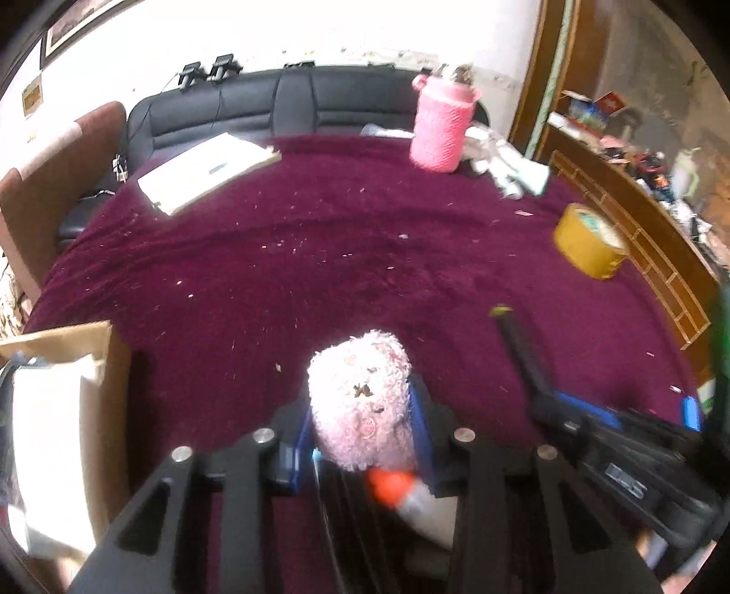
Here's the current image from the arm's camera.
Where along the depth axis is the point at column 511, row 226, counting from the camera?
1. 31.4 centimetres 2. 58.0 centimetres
1. 31.4 centimetres
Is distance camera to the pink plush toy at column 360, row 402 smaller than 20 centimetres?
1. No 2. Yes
2. Yes
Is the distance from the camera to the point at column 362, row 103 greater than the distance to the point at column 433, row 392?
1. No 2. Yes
2. Yes
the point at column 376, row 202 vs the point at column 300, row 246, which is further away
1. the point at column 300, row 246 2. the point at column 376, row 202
2. the point at column 376, row 202
